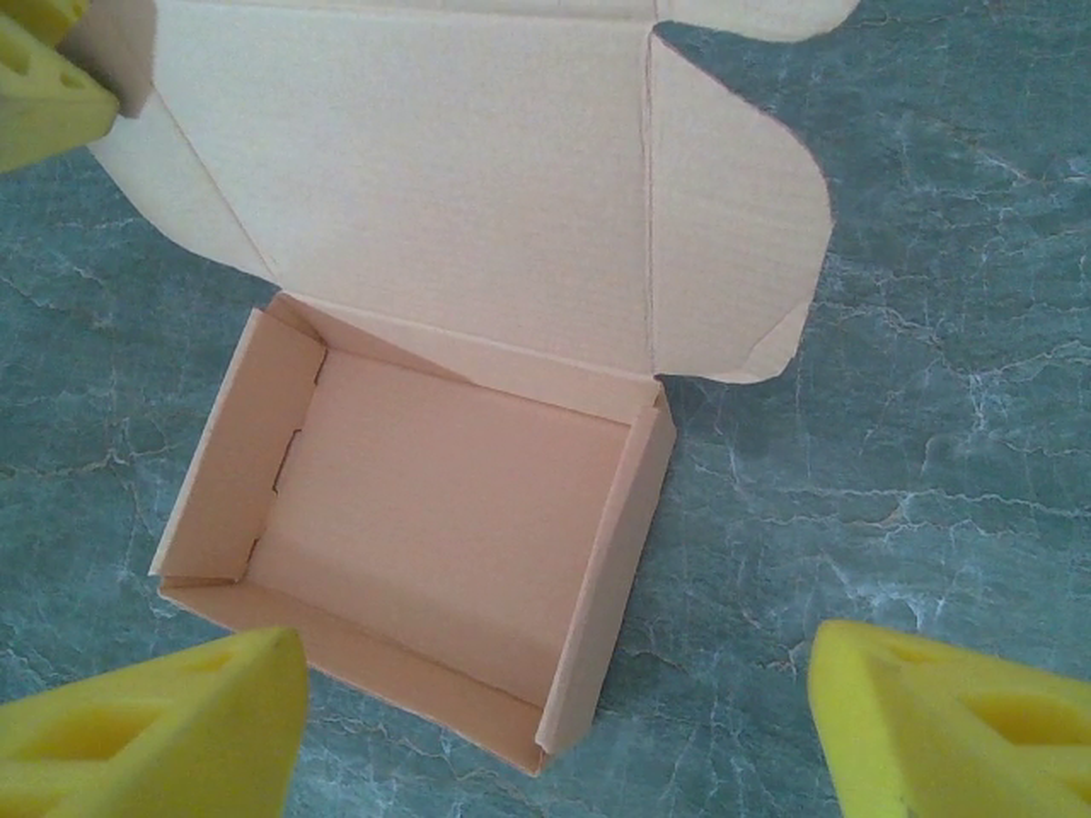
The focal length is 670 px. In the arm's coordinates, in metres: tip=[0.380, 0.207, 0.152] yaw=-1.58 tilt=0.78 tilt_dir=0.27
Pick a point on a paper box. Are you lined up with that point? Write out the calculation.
Paper box: at (513, 217)
Going straight down, the gripper lands at: (663, 624)
Error right in the image ≈ -0.019 m
Error up in the image ≈ 0.093 m
Image right, in the arm's axes = (cos(yaw), sin(yaw)) = (cos(-1.58), sin(-1.58)) = (-0.009, -1.000)
Image up, in the arm's axes = (-sin(yaw), cos(yaw)) = (1.000, -0.009)
Move = error right × image right + error up × image up = -0.019 × (-0.009, -1.000) + 0.093 × (1.000, -0.009) = (0.093, 0.018) m
Goal = tip + move = (0.380, 0.207) + (0.093, 0.018) = (0.473, 0.225) m
Length of the move = √(0.093² + 0.018²) = 0.095 m
Lined up (within 0.02 m)? 0.095 ≥ 0.02, so no
